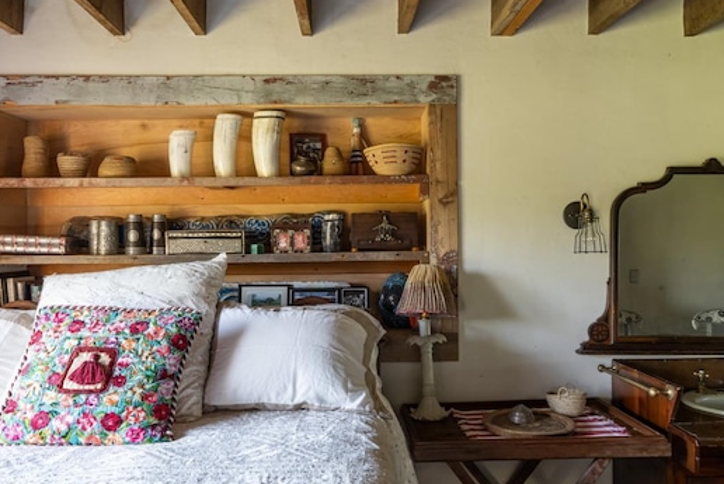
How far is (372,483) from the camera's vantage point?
1.32 meters

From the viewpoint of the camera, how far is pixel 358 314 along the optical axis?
87.7 inches

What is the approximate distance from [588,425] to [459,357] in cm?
55

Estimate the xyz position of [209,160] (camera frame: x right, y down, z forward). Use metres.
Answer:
(-0.67, -0.36, 2.62)

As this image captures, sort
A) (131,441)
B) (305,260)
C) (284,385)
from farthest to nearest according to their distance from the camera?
(305,260) → (284,385) → (131,441)

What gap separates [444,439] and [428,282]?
56cm

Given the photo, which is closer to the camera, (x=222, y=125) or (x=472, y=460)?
(x=472, y=460)

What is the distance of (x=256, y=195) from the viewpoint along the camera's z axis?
102 inches

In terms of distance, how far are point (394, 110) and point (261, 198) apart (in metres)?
0.69

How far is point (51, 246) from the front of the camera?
7.99 ft

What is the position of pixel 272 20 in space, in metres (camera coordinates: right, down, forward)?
(-0.37, -0.91, 2.43)

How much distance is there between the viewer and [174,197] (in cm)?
259

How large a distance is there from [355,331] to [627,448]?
99cm

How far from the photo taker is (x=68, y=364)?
5.45 feet

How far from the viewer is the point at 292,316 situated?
204 cm

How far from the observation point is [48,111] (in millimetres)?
2462

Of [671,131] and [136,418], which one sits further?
[671,131]

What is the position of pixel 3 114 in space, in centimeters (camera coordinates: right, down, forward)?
(-150, -53, 249)

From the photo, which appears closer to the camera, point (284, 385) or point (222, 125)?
point (284, 385)

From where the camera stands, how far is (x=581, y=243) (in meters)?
2.46

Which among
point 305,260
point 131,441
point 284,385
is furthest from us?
point 305,260

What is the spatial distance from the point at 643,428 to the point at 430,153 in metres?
1.29

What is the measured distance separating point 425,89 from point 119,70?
49.1 inches
